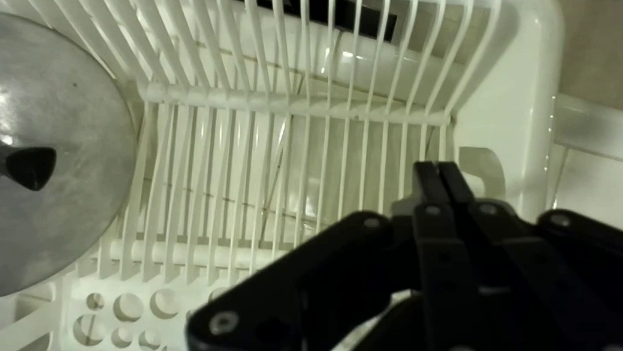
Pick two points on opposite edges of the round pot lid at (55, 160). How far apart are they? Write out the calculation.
Physical size ≈ 14.7 cm
Opposite edges: (55, 31), (55, 274)
Apparent size = 274 - 31 = 243 px
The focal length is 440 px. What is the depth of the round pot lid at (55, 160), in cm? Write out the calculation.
Depth = focal length * physical size / apparent size = 440 * 14.7 / 243 = 26.6 cm
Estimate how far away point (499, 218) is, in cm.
12.3
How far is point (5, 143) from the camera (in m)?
0.24
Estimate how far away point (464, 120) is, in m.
0.33
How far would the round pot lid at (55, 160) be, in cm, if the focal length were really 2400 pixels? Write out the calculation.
Depth = focal length * physical size / apparent size = 2400 * 14.7 / 243 = 145.2 cm
